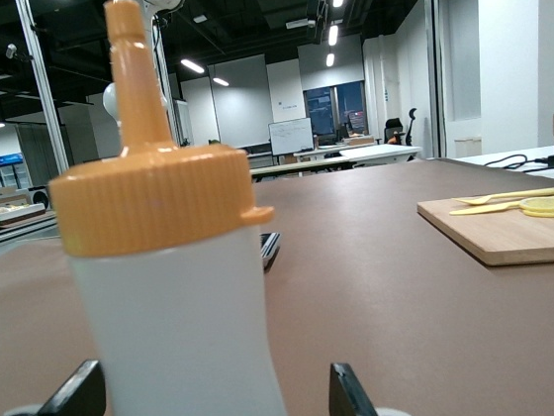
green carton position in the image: no green carton in this image
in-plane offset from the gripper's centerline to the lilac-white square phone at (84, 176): not in this picture
bottle (x, y): (180, 318)
